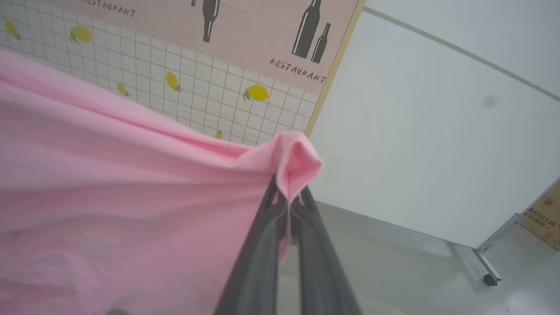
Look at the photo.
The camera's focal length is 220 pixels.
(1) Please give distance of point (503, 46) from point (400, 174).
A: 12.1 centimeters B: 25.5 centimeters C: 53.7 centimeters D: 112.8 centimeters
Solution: C
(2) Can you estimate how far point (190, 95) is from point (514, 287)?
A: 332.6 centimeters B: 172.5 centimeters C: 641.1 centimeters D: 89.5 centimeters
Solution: B
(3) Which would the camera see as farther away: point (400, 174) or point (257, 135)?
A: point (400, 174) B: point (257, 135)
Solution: A
